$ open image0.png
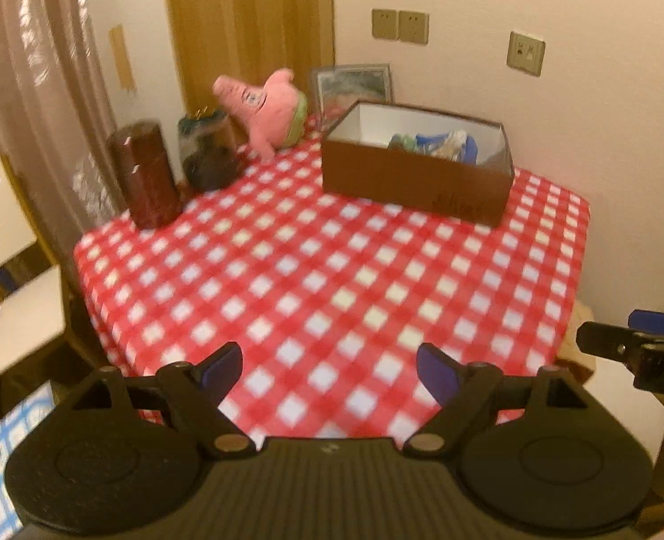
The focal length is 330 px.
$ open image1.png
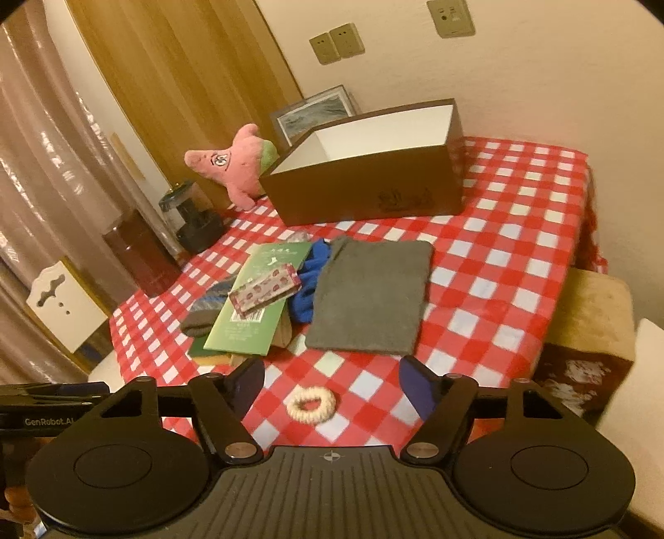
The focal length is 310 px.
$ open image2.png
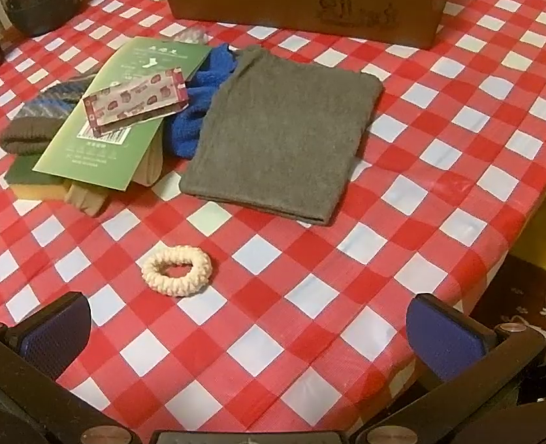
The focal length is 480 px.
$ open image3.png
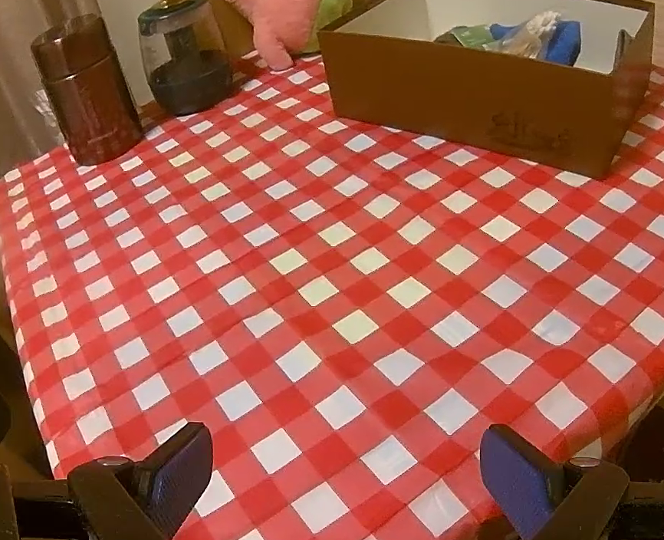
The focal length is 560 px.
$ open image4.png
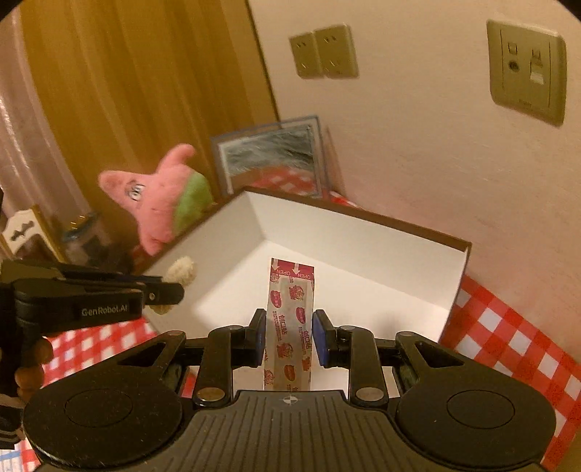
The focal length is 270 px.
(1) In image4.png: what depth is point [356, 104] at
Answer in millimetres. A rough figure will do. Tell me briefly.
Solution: That's 381 mm.
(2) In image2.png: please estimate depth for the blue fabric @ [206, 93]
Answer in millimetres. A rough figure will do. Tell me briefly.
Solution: It's roughly 435 mm from the lens.
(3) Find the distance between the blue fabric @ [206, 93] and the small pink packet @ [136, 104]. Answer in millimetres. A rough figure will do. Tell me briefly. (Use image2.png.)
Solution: Estimated: 69 mm.
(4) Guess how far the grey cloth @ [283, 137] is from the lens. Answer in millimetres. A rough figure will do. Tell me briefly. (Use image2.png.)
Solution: Looks like 408 mm.
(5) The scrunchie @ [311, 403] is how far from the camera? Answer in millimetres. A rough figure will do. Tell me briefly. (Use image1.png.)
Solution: Close to 313 mm.
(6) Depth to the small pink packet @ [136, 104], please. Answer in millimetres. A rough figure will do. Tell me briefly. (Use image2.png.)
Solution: Close to 398 mm.
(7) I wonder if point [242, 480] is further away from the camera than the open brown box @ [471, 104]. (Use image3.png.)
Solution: no
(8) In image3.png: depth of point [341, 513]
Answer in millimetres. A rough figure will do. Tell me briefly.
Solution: 336 mm, roughly.
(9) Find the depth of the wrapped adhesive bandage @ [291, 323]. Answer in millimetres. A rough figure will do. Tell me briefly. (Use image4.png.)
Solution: I'd estimate 131 mm.
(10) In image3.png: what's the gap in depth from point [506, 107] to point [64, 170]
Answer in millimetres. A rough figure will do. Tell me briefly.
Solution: About 217 mm.
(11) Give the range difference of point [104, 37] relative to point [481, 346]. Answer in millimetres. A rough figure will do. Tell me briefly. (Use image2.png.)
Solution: It's 513 mm deeper.
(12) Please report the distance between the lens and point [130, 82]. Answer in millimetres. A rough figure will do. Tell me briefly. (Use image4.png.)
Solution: Approximately 409 mm.
